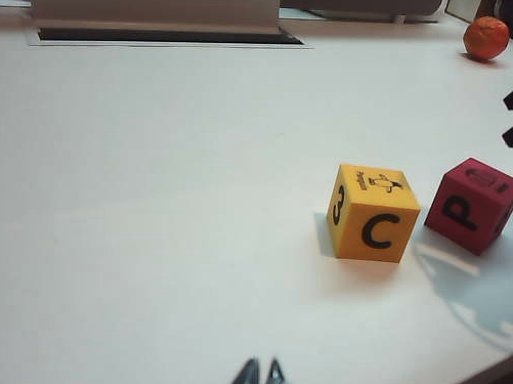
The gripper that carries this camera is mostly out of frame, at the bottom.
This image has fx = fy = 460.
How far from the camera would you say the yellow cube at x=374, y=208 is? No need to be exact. The distance from the camera to the yellow cube at x=374, y=208 is 32 centimeters.
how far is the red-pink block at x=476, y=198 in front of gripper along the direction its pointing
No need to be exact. Moving straight along its axis, the tool tip reaches the level of the red-pink block at x=476, y=198 after 24 centimeters.
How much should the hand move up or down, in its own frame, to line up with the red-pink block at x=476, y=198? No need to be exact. In the gripper frame, the vertical correction needed to align with the red-pink block at x=476, y=198 is 10 centimeters down.
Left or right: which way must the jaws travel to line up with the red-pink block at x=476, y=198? The lateral correction needed for the red-pink block at x=476, y=198 is to the right.
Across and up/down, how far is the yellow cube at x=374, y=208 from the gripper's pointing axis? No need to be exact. To line the gripper up with the yellow cube at x=374, y=208 in its own frame, it should move 5 centimeters right and 8 centimeters down.
